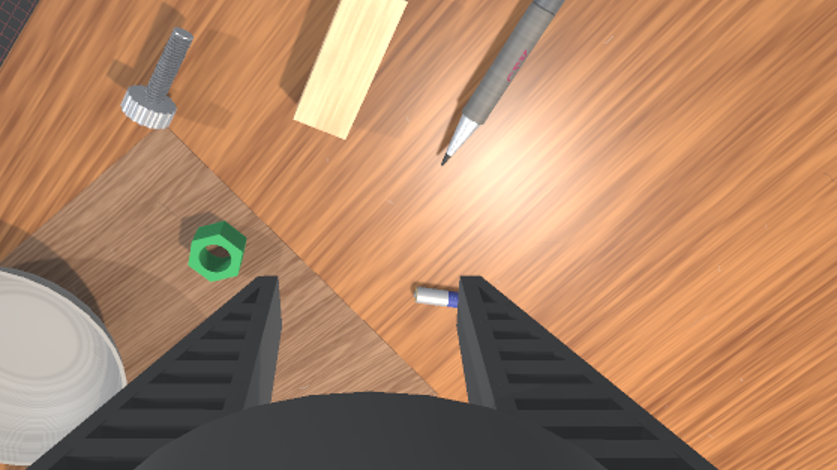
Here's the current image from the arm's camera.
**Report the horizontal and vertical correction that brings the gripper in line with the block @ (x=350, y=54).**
0.4 inches to the left, 0.1 inches up.

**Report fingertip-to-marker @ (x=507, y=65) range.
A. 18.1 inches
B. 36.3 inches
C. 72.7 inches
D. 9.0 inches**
D

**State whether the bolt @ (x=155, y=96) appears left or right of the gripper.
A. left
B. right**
A

